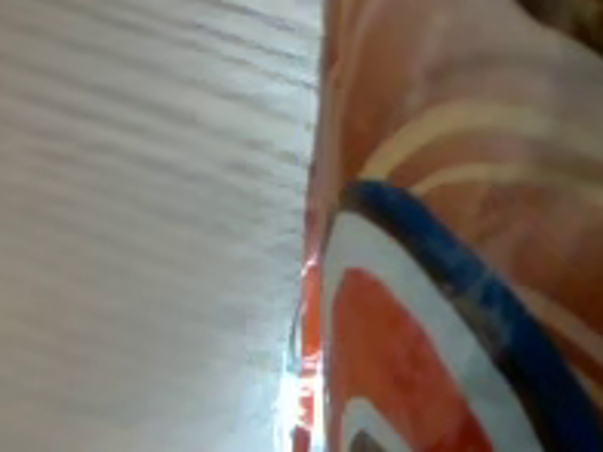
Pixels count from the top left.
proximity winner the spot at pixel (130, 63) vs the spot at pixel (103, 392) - The spot at pixel (130, 63)
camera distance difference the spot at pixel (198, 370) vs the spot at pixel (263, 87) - 2.5 cm
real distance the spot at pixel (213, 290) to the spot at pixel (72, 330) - 2.5 cm
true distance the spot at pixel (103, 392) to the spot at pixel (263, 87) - 6.0 cm
